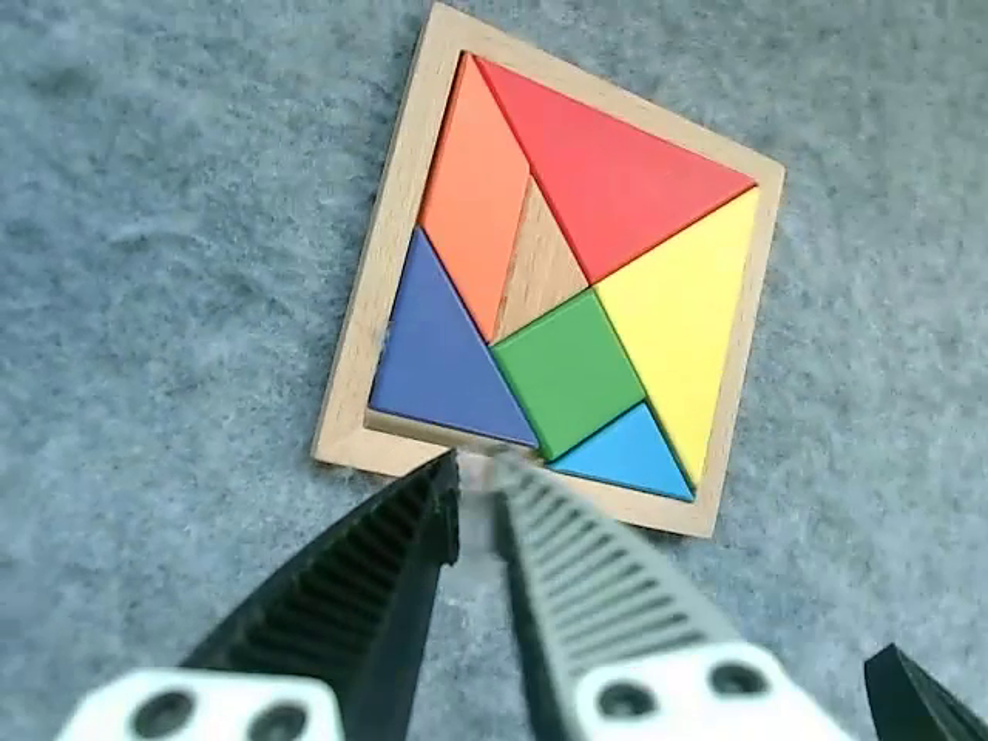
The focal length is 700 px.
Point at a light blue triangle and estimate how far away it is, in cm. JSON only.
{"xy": [625, 454], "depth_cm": 19.6}
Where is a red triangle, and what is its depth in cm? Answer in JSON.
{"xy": [622, 189], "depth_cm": 19.8}
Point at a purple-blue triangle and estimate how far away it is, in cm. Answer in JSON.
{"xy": [440, 378], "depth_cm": 17.8}
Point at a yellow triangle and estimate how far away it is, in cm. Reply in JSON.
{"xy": [670, 301], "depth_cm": 20.3}
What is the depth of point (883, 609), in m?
0.243
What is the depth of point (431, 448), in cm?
18.0
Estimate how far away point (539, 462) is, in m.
0.188
